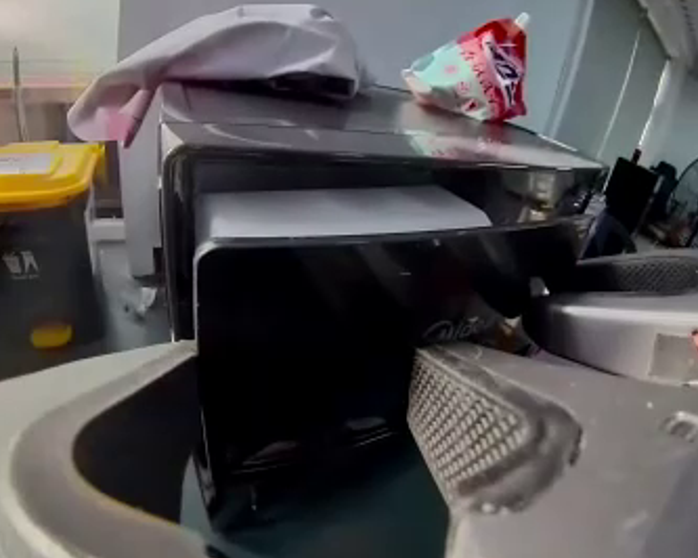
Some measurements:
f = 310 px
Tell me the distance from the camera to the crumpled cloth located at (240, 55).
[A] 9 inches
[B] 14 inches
[A]
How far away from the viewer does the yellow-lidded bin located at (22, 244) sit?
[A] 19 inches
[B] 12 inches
[A]
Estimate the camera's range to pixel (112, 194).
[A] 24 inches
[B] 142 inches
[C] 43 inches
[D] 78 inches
[C]
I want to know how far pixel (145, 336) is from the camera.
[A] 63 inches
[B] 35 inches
[B]
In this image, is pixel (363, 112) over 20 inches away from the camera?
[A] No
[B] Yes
[A]
